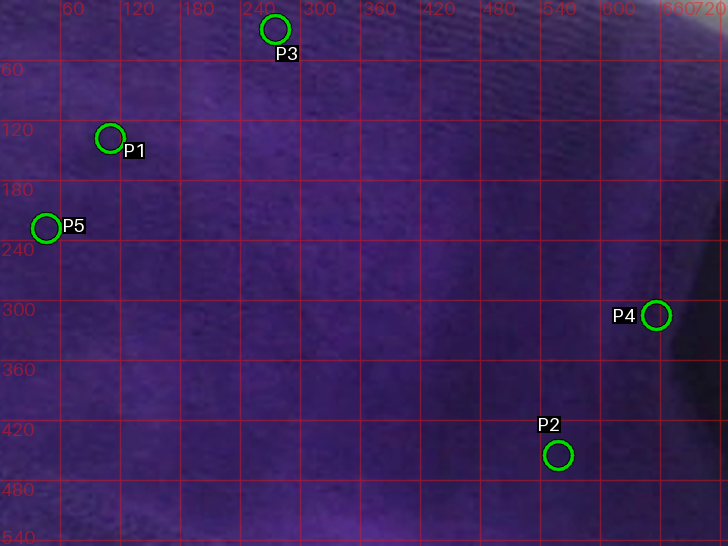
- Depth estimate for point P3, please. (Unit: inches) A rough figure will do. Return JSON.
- {"value_in": 7}
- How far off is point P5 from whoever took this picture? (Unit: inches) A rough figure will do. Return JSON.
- {"value_in": 8}
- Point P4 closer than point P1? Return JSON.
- {"value": true}
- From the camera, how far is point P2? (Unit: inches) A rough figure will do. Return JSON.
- {"value_in": 7}
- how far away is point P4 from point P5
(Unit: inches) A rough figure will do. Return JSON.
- {"value_in": 4}
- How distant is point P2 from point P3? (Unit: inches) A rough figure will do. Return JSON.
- {"value_in": 3}
